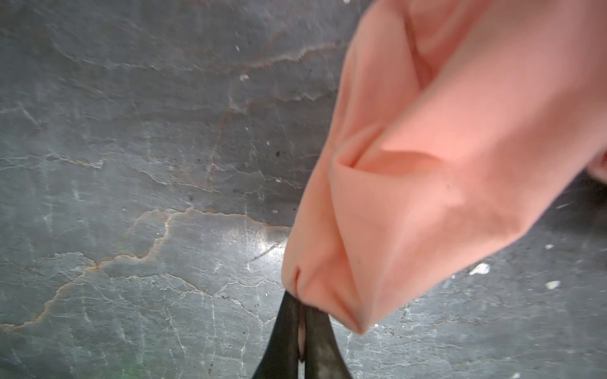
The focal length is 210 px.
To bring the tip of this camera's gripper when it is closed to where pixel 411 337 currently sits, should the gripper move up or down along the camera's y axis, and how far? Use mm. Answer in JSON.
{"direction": "down", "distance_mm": 53}

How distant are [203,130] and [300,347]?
11.4 centimetres

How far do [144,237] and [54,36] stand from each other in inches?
4.61

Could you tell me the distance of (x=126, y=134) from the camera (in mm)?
127

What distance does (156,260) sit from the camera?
0.141m

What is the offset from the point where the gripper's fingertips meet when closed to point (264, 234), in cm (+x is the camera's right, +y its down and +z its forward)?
(-2.4, -1.8, 4.3)

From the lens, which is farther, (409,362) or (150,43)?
(409,362)

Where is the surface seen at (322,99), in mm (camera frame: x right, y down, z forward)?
(11, -44, 122)

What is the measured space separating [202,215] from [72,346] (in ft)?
0.454

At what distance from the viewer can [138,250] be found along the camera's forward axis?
14.0 centimetres

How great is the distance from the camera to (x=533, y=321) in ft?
0.484

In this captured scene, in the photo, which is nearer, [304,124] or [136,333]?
[304,124]

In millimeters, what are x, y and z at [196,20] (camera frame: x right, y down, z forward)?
(-59, -82, 116)

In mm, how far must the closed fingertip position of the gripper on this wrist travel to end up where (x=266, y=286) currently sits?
57

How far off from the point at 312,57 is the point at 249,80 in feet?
0.124

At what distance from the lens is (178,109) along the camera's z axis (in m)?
0.124

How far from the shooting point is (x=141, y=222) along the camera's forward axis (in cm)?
13.6

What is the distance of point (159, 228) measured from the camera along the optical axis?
137 mm

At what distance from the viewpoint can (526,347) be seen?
0.497 ft

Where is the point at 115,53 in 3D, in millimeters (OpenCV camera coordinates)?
(-106, -67, 119)

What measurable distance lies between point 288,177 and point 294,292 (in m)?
0.063

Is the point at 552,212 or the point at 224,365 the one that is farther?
the point at 224,365

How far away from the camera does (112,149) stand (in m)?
0.128

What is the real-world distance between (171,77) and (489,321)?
0.836 feet

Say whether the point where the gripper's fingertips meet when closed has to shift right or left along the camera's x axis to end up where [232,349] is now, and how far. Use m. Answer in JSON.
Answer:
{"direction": "left", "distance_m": 0.050}
